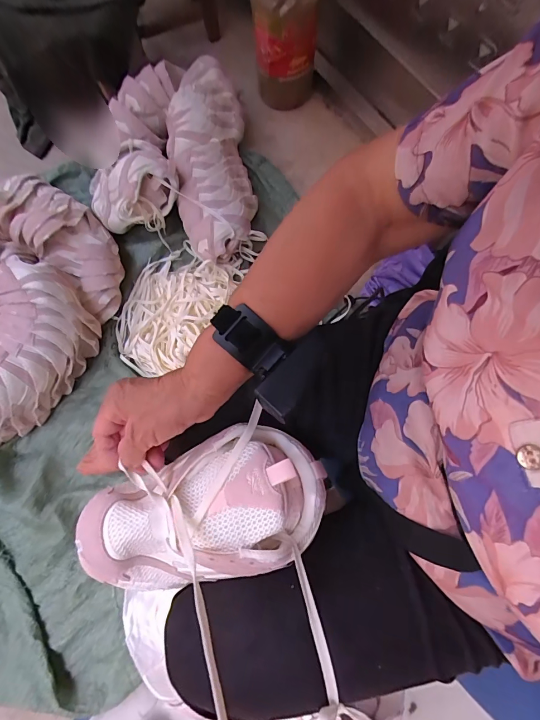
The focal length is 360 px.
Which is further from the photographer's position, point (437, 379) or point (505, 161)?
point (437, 379)

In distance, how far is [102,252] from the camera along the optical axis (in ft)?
2.526

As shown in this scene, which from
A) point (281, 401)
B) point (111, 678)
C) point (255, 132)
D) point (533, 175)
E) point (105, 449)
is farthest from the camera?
point (255, 132)

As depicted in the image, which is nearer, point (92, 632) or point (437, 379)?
point (437, 379)

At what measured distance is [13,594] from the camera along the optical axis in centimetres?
68.4

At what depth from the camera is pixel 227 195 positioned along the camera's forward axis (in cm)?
81.1

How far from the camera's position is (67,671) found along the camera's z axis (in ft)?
2.150

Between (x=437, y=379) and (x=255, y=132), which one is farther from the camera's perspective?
(x=255, y=132)

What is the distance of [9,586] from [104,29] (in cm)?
113.6

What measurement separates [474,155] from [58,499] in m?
0.825

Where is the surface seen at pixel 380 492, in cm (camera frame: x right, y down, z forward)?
(10.3, 12.4, 33.5)

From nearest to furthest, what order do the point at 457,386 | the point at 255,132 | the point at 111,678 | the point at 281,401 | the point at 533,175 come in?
the point at 533,175, the point at 457,386, the point at 281,401, the point at 111,678, the point at 255,132

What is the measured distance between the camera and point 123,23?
31.91 inches

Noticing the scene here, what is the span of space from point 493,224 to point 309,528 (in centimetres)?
26.5

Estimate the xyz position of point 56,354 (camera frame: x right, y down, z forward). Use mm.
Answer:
(-418, -11, 703)

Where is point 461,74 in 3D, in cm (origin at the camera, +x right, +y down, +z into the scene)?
(44.5, -66.5, 83.7)

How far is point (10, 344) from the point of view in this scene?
0.664m

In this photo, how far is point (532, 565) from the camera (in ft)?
0.614

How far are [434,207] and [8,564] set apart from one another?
0.917m

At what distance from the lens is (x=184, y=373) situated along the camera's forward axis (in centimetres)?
27.9

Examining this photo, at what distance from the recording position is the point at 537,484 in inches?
7.15

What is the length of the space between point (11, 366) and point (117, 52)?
2.415ft

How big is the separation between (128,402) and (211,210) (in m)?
0.592
